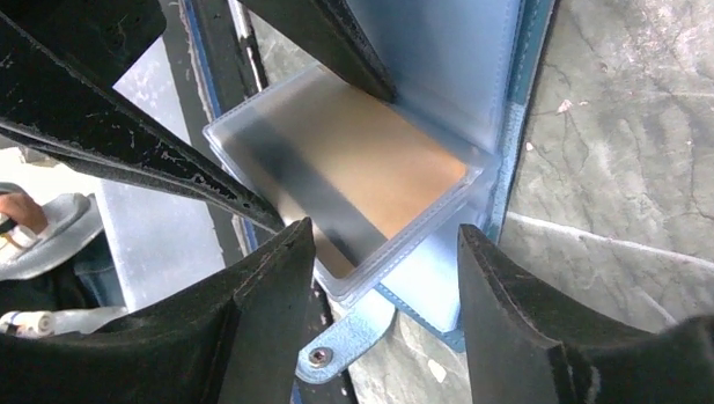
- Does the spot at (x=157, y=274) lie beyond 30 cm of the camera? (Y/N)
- Y
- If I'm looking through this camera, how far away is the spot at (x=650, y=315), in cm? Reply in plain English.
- Along the camera's viewing axis, the spot at (x=650, y=315) is 13.1 cm out.
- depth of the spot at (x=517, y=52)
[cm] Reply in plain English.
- The spot at (x=517, y=52) appears at a camera distance of 13.9 cm.
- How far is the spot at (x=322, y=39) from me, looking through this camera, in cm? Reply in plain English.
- The spot at (x=322, y=39) has a depth from the camera of 17.1 cm.
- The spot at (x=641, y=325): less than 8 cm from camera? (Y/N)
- N
